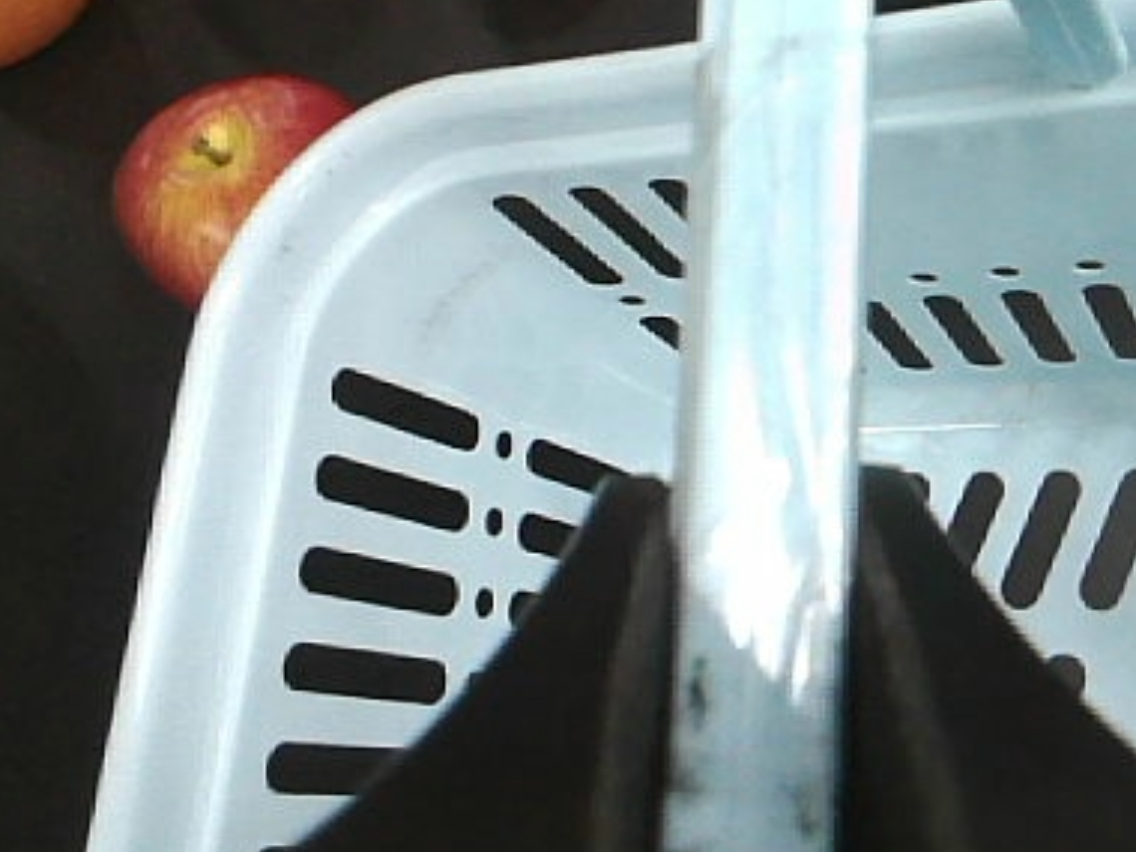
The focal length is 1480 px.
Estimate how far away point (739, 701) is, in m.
0.092
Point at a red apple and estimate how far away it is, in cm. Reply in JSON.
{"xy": [204, 159], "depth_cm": 50.6}
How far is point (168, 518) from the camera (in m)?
0.241
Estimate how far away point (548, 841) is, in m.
0.068
